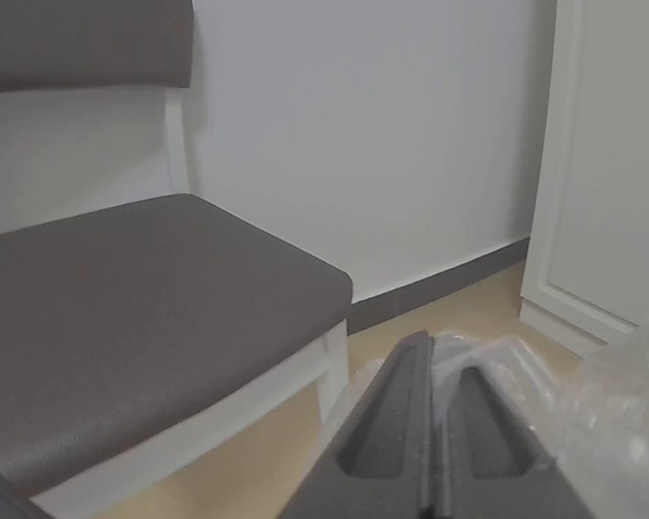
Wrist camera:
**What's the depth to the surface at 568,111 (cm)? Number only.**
56.3

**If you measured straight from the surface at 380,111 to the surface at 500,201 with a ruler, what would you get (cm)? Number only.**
52.5

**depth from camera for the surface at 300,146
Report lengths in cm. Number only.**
66.7

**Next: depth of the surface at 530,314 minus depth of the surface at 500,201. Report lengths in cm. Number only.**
-13.3

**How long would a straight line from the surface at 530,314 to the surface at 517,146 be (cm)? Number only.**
49.4

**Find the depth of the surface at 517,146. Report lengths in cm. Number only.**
90.9

